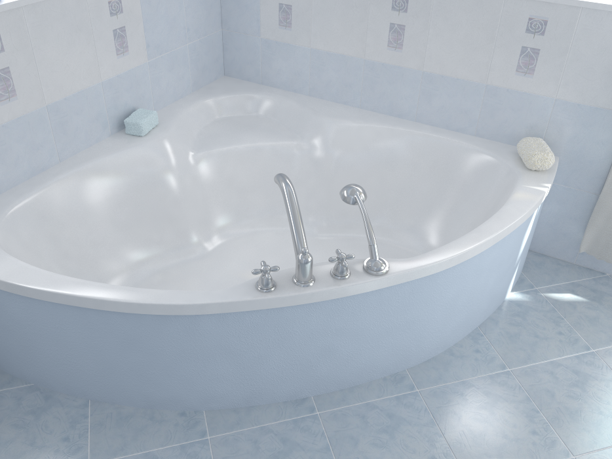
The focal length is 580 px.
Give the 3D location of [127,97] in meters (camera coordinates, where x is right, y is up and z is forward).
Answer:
(-0.70, 0.52, 2.26)

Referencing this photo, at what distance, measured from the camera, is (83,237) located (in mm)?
2062

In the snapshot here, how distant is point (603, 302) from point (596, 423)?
0.60 metres

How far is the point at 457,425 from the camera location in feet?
5.74

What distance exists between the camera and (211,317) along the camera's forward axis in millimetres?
1546

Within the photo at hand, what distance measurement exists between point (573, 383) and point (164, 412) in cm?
130

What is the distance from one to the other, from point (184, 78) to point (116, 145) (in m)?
0.53

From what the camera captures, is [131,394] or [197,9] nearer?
[131,394]

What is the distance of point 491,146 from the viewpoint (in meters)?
2.27

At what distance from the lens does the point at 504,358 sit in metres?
1.97

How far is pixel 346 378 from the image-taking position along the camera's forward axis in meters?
1.82

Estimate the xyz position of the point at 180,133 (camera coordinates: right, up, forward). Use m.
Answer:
(-0.51, 0.39, 2.36)

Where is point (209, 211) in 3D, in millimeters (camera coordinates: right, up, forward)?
(-399, 75, 2398)

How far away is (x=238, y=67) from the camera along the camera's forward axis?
273cm

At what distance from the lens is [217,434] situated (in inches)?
66.9

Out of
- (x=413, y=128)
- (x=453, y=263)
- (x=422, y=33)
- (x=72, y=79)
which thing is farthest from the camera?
(x=413, y=128)

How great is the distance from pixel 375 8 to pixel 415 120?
1.57 ft

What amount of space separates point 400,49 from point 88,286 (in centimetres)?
150

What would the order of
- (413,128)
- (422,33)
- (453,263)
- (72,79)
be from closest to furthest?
1. (453,263)
2. (72,79)
3. (422,33)
4. (413,128)

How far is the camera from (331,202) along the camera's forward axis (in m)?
2.46

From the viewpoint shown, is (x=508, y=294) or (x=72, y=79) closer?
(x=72, y=79)

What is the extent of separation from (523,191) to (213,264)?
3.87ft
